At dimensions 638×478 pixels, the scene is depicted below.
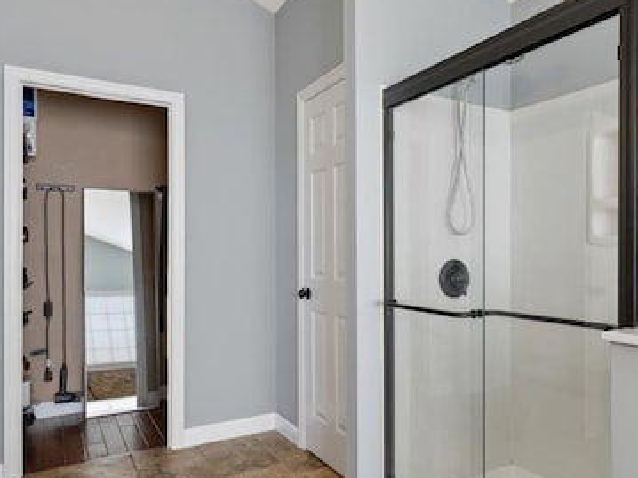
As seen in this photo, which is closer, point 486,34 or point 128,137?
point 486,34

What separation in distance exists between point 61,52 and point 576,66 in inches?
105

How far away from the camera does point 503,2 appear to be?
9.34 ft

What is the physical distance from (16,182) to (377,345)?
2.05 metres

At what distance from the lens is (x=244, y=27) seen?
144 inches

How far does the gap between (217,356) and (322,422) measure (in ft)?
2.68

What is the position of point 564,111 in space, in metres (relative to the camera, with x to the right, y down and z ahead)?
(0.92, -0.48, 1.99)

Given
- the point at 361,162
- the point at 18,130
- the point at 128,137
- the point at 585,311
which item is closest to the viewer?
the point at 585,311

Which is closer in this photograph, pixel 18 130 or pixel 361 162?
pixel 361 162

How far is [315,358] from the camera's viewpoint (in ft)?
10.8

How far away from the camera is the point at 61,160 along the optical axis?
434 centimetres

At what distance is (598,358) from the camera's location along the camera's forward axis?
199cm

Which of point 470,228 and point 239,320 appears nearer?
point 470,228

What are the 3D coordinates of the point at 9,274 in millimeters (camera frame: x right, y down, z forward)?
(-1520, 180, 3158)

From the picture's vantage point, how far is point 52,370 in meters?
4.45

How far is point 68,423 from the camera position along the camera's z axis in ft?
13.6

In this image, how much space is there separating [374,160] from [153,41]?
172 centimetres

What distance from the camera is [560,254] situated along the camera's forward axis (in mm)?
2046

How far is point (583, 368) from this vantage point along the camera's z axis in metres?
2.05

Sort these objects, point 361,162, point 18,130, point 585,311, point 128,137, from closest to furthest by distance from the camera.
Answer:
point 585,311, point 361,162, point 18,130, point 128,137

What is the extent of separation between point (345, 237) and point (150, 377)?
97.6 inches

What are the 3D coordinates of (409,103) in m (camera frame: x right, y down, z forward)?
(0.39, -0.57, 2.35)

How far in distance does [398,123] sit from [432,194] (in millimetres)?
359
